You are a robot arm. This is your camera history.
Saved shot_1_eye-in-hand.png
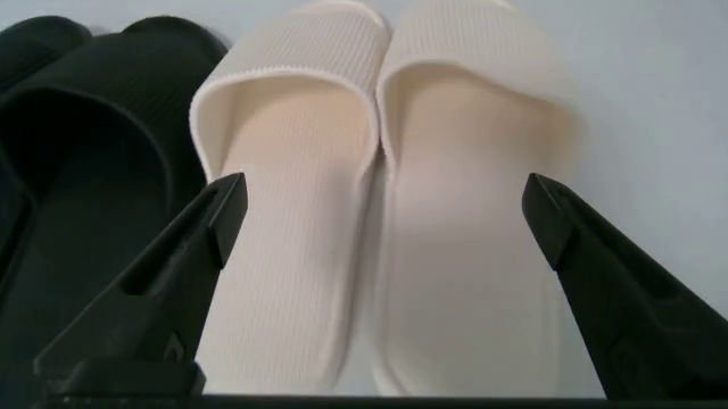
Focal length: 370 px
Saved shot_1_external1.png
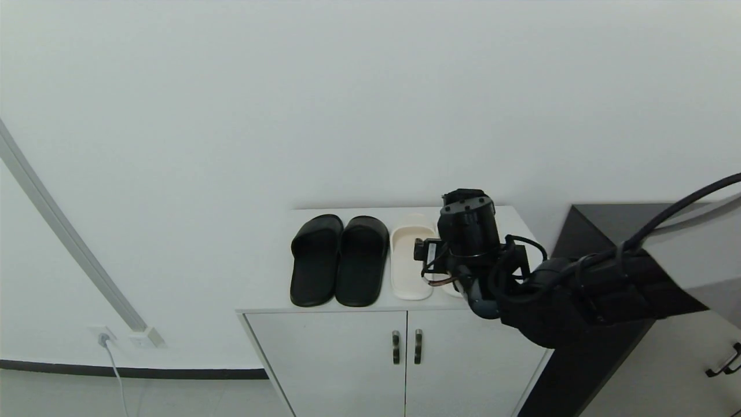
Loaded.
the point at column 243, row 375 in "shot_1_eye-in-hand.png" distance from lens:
183 millimeters.
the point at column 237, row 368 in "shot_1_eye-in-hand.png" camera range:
181 millimeters.
